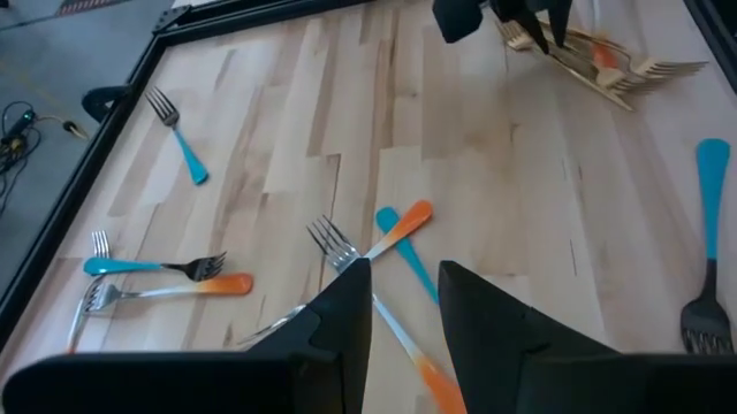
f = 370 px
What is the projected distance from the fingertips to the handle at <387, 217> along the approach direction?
23.2 centimeters
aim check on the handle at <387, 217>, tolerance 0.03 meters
no
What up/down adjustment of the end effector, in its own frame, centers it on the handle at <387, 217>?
7.1 centimeters down
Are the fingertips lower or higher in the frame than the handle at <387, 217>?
lower
